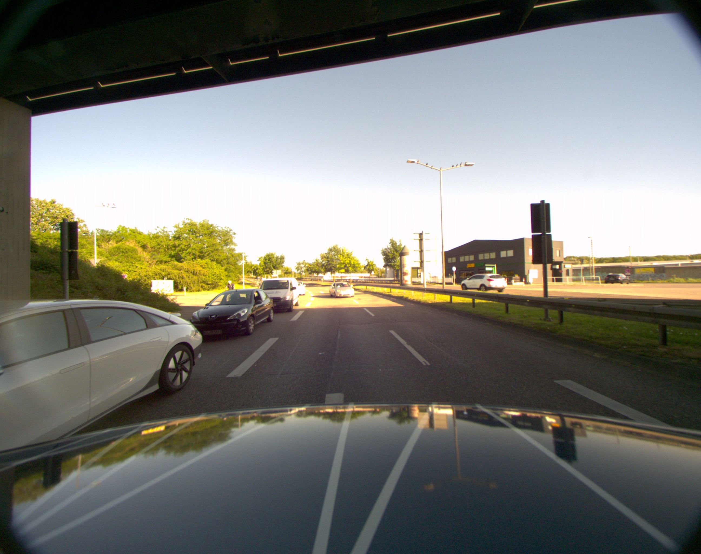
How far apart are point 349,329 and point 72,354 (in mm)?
6451

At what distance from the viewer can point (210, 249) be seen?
48603 millimetres

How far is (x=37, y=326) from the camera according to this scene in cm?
230

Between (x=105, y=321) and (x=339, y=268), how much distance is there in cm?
4697

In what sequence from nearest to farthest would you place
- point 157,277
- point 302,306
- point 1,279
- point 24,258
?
1. point 1,279
2. point 24,258
3. point 302,306
4. point 157,277

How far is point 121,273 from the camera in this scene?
14.8 metres

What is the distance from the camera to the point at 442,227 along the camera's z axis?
18319 mm

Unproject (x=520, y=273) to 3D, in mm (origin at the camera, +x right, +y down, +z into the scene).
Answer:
(26795, -951, 39049)

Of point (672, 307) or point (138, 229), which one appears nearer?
point (672, 307)

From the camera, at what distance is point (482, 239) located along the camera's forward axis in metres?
45.6

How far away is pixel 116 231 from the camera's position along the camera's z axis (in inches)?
2526

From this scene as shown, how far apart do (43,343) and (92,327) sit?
0.53 metres

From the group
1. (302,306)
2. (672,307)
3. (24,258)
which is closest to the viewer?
(24,258)

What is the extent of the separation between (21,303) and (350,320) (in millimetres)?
9215

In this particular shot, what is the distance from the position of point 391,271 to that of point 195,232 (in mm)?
53849

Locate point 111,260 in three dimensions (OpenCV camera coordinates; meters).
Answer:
(-40.09, -3.28, 41.08)

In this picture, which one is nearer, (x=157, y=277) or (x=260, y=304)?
(x=260, y=304)

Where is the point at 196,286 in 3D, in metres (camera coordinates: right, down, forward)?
(-26.09, 1.14, 41.29)

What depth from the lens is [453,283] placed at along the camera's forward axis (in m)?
39.7

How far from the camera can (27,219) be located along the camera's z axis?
6.33 metres

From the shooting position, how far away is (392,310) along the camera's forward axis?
41.5 ft

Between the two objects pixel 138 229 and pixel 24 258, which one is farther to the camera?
pixel 138 229

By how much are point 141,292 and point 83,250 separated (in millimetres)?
40854
